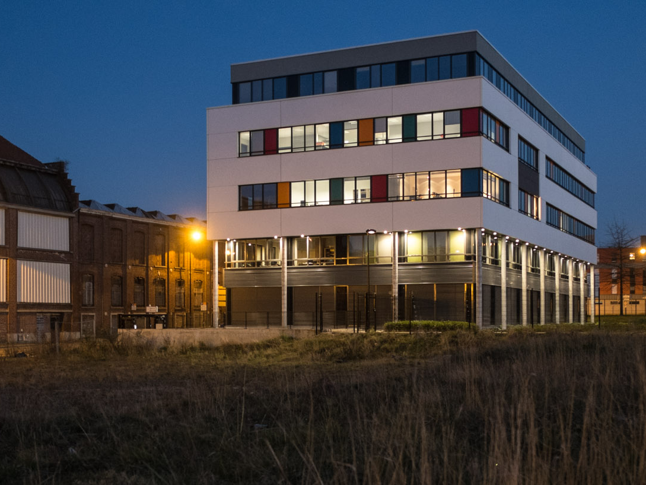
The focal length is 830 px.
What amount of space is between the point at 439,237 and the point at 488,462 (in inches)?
1710

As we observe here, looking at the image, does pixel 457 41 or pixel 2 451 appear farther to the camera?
pixel 457 41

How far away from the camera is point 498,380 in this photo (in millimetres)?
12123

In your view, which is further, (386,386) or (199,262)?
(199,262)

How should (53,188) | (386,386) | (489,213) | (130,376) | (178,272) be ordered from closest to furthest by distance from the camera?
(386,386)
(130,376)
(489,213)
(53,188)
(178,272)

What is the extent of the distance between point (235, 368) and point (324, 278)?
30341 mm

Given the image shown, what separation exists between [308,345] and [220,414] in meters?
21.7

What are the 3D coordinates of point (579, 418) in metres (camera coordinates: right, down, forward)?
(2.96, 2.03, 9.43)

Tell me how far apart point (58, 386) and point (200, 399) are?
775cm

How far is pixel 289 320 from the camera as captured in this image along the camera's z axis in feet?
176

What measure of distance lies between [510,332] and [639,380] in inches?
1212

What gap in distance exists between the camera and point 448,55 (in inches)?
1991

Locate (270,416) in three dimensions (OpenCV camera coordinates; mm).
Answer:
(-678, 2268, 10807)

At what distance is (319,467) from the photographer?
26.4 feet

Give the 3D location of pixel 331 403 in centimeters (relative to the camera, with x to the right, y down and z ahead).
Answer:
(11, 212, 1088)

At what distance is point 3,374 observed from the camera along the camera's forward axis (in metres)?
23.9

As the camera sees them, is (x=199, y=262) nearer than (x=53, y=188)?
No

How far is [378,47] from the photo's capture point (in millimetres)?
51856

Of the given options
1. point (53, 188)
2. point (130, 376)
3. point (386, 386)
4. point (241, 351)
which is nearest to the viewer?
point (386, 386)

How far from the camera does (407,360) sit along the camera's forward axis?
24.9 meters

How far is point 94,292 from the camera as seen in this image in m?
65.1

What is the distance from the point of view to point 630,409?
30.7 ft

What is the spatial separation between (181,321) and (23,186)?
19836mm
